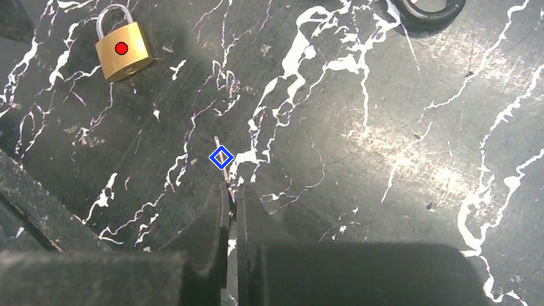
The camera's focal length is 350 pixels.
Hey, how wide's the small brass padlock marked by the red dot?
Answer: Close to 36 mm.
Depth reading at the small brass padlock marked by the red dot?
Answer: Around 248 mm.
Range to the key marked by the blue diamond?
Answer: It's roughly 230 mm from the lens.
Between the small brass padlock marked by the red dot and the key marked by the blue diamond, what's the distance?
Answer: The distance is about 107 mm.
